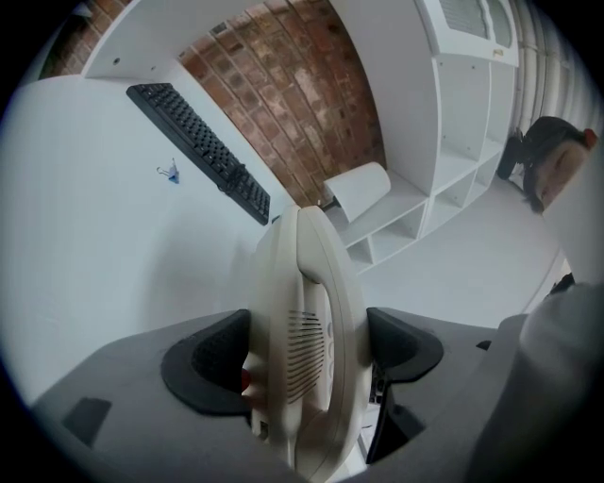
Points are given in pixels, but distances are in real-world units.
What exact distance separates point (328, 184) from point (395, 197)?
10.03 inches

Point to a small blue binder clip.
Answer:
(171,173)

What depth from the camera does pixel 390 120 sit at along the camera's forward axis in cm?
32.9

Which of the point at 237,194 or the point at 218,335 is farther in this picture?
the point at 237,194

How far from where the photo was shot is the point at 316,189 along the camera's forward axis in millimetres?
604

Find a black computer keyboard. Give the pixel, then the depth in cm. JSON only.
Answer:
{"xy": [203, 152], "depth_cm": 21.8}

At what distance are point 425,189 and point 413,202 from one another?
0.06m

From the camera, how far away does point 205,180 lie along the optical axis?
231 mm

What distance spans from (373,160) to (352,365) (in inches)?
27.95

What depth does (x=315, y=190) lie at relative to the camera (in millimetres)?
607

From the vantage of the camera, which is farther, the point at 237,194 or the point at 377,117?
the point at 377,117

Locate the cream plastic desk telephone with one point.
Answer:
(311, 284)

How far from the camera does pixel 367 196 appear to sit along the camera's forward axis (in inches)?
15.19

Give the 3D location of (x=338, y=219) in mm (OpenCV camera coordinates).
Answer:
(122, -82, 510)

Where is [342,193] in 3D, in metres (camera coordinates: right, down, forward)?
(0.100, -0.130, 0.369)

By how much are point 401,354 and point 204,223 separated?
27.1 cm

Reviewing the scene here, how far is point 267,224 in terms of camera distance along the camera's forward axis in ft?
1.30

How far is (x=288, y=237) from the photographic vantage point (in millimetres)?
109

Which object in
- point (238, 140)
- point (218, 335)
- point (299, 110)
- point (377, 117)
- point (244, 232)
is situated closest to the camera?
point (218, 335)

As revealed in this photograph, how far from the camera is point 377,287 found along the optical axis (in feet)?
2.78
